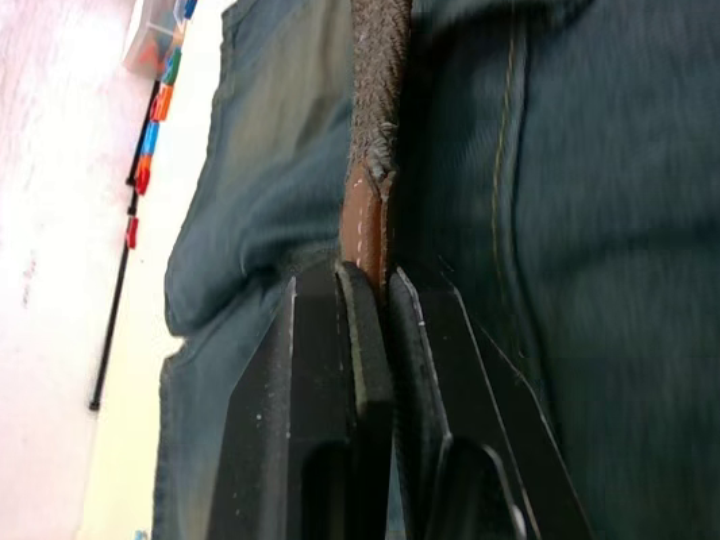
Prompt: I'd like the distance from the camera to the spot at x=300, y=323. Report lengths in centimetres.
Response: 6.8

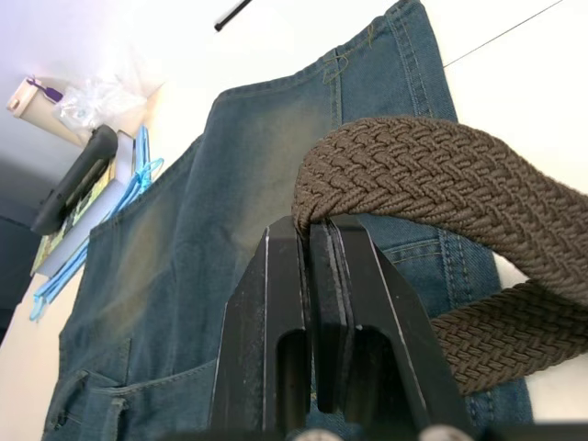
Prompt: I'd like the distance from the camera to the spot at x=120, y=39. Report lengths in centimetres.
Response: 66.4

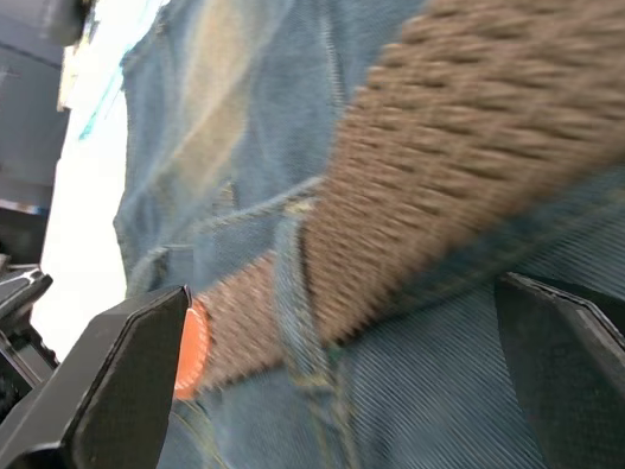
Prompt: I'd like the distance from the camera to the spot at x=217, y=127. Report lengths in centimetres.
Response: 24.2

